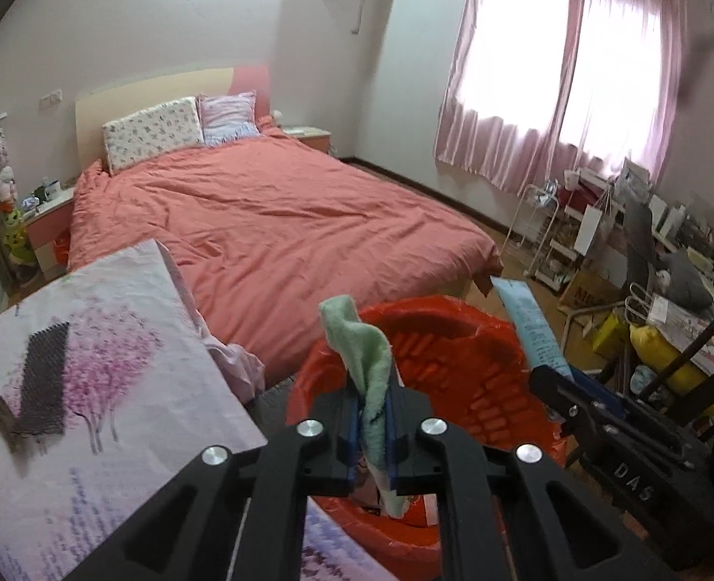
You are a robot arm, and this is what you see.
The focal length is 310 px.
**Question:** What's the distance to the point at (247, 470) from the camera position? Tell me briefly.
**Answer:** Looks like 7 centimeters.

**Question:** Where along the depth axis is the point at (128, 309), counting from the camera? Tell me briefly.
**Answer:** 28 centimeters or so.

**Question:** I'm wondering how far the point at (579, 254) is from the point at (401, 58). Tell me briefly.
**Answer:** 221 centimeters

